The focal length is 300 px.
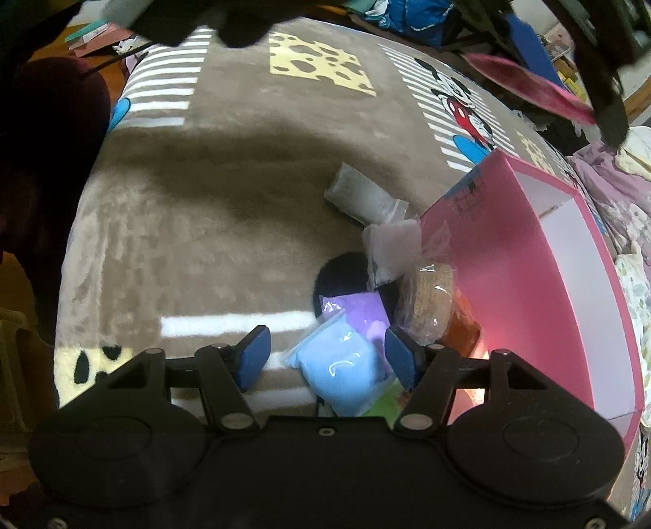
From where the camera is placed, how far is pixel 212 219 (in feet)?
0.62

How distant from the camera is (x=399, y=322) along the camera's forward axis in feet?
0.61

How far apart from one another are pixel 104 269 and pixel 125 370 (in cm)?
12.0

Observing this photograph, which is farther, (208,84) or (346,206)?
(208,84)

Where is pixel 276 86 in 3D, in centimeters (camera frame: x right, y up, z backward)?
(-5.3, 18.5, -27.6)

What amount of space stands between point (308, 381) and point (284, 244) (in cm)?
9.2

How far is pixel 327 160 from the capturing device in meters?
0.25

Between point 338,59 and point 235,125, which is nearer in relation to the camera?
point 235,125

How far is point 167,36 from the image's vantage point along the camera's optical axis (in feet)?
0.25

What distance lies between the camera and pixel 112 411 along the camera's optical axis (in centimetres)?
4.8

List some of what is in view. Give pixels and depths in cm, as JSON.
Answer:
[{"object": "box", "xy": [501, 244], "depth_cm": 17.9}, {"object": "light blue clay bag", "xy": [340, 374], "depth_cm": 15.0}]

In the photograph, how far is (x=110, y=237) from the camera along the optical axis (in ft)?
0.52

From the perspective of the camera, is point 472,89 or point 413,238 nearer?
point 413,238

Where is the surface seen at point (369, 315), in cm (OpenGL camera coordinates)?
(2.7, -3.3, -18.8)

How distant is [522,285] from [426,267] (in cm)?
6.5

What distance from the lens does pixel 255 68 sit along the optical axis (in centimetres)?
28.0

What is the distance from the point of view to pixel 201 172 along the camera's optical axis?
202 mm

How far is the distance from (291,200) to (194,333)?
117mm
